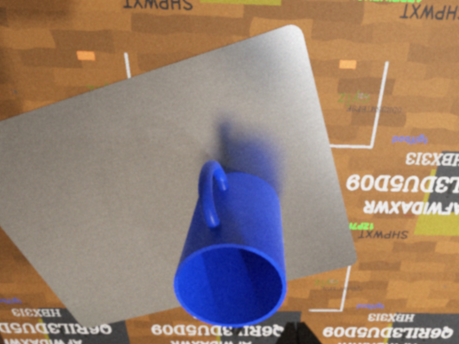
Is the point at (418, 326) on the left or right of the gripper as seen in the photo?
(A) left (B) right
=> (B) right
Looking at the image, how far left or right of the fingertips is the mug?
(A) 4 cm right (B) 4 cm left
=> (B) 4 cm left
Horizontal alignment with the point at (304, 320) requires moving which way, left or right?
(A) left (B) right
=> (B) right
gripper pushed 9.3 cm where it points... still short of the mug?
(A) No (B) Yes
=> (B) Yes
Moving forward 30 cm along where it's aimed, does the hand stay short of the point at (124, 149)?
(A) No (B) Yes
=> (A) No
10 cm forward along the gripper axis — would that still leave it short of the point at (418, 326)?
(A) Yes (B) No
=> (A) Yes
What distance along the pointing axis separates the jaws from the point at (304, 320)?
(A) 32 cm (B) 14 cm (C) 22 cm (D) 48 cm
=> (C) 22 cm
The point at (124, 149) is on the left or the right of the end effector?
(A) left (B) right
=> (A) left
